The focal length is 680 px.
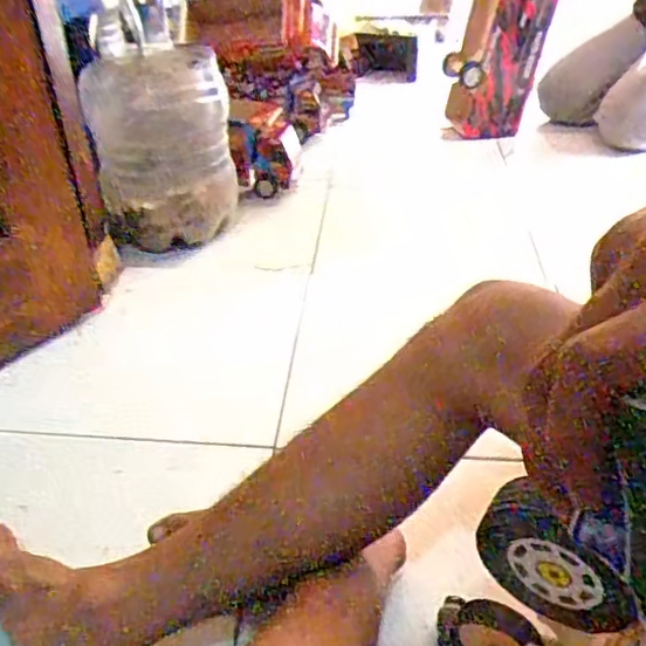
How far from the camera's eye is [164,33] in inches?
78.80

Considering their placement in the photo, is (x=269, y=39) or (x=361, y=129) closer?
(x=269, y=39)

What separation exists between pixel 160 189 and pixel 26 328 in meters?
0.323

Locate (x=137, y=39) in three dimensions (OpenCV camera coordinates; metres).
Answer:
(-0.521, -0.798, 1.910)

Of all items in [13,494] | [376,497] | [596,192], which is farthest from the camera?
[596,192]

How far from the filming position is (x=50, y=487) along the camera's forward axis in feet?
2.437

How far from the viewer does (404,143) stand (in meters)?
1.647

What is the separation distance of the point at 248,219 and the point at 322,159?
336 mm

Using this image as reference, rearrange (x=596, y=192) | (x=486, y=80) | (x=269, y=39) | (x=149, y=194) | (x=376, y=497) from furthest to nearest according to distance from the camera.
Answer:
(x=596, y=192), (x=486, y=80), (x=269, y=39), (x=149, y=194), (x=376, y=497)

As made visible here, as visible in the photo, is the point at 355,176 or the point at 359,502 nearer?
the point at 359,502

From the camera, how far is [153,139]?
1.072m

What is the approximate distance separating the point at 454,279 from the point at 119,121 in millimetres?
888

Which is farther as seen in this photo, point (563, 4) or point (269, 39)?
point (563, 4)

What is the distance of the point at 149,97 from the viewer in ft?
3.457

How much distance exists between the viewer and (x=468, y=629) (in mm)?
451

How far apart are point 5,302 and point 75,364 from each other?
128 millimetres

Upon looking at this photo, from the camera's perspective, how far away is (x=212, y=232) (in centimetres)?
115.1

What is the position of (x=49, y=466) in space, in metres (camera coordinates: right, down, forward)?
(-0.302, 0.159, 0.752)

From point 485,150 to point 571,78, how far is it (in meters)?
0.291

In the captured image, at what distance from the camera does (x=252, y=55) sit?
1.334m

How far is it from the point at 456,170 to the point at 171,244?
2.581 feet

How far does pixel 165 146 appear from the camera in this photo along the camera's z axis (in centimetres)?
108.5

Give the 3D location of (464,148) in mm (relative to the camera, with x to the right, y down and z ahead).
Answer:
(328, -407, 1580)
